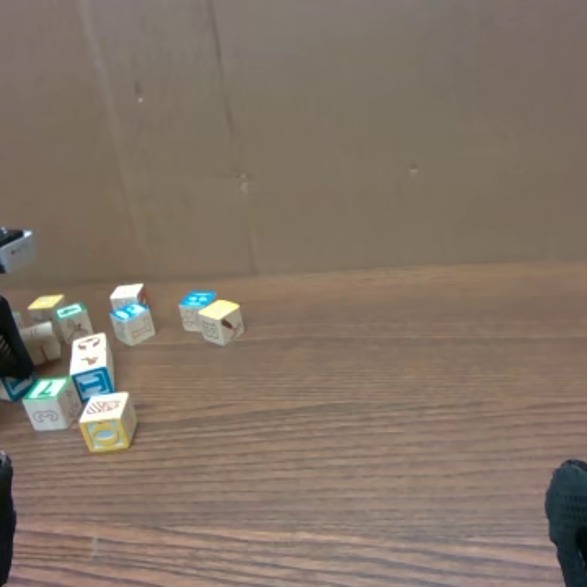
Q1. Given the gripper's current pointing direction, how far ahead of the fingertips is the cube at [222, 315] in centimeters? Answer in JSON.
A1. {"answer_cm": 37.4}

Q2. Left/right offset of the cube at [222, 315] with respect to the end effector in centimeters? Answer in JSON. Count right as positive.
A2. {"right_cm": -7.1}

